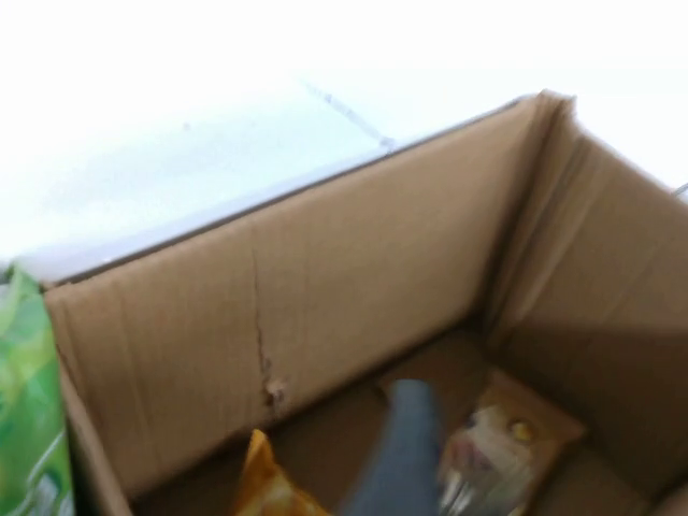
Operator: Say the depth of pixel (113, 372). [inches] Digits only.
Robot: 10.1
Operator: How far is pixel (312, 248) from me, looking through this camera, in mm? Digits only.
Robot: 277
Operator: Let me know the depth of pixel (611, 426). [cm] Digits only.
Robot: 40.8
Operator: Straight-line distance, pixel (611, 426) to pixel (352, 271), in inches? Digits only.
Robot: 8.4
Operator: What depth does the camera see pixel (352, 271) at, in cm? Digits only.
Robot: 30.8
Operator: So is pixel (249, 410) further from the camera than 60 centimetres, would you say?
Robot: no
